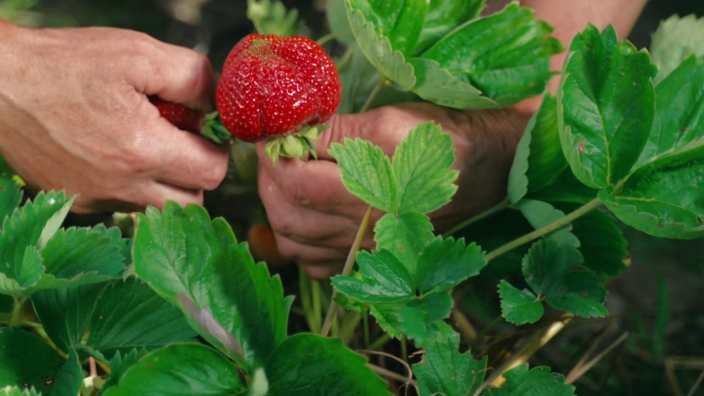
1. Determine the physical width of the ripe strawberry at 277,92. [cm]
5.7
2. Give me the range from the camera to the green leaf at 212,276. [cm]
32.4
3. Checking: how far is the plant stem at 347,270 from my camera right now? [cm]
36.5
